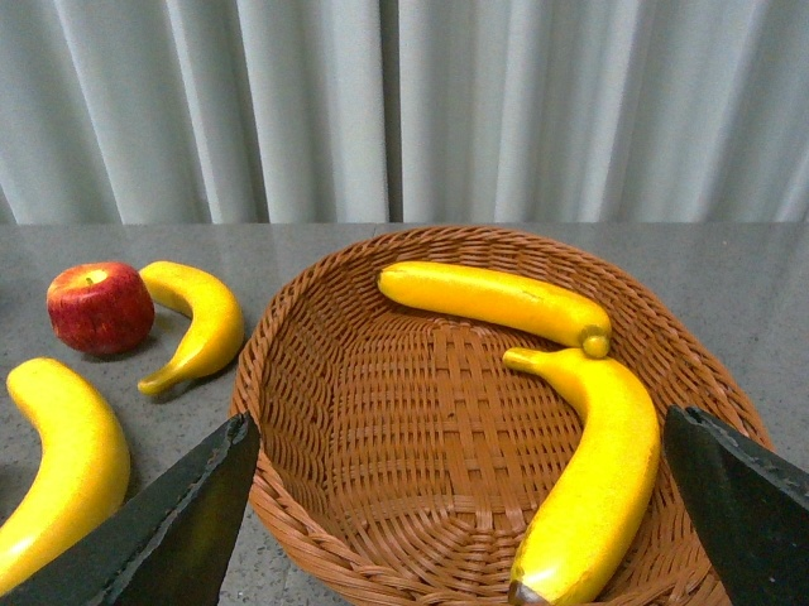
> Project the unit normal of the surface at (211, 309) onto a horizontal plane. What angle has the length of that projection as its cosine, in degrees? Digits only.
84
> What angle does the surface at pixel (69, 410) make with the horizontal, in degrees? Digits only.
6
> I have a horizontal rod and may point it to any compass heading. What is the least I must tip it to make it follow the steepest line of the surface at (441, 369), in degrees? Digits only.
1
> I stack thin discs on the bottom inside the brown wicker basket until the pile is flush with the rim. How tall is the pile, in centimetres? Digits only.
6
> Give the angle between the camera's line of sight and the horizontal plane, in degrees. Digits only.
29
